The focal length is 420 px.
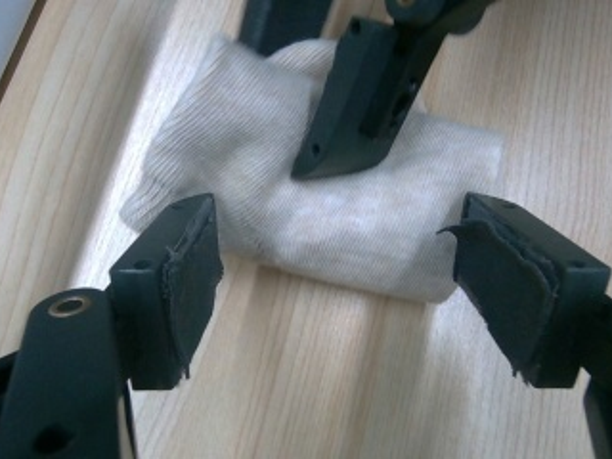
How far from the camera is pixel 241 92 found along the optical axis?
0.316ft

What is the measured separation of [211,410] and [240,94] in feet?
0.277

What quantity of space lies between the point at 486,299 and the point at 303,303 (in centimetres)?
5.8

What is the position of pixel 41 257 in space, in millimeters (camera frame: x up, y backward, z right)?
(-8, -125, -80)

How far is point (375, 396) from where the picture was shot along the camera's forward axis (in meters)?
0.116

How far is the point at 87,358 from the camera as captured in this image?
0.169ft

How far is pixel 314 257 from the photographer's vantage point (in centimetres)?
10.6

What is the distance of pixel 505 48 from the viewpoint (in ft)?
0.461

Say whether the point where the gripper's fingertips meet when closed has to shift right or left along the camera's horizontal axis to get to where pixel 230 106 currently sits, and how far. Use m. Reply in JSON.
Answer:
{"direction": "left", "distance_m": 0.023}

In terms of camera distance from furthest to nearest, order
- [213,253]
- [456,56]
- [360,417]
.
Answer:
1. [456,56]
2. [360,417]
3. [213,253]

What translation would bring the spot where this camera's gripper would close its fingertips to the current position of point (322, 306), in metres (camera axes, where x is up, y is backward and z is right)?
(-0.027, -0.014, -0.001)

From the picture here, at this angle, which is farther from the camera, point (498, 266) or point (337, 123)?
point (337, 123)

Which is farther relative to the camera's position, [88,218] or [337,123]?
[88,218]

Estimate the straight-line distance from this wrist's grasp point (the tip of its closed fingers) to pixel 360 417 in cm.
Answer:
5.8

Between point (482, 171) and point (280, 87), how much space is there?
53 millimetres

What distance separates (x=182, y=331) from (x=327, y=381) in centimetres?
6.2

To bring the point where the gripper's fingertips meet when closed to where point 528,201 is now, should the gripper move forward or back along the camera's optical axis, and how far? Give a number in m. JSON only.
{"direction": "forward", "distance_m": 0.021}

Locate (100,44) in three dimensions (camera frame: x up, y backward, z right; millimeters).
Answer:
(63, -141, -70)

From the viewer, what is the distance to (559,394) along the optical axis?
0.380 ft

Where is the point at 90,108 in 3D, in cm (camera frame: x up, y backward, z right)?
(4.0, -13.6, -7.1)

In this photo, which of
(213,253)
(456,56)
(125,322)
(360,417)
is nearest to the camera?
(125,322)

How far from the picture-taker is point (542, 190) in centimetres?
12.9

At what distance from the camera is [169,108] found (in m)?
0.136

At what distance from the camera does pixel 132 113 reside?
0.136 metres

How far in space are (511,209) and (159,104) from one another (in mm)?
111

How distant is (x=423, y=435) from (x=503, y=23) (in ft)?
0.447
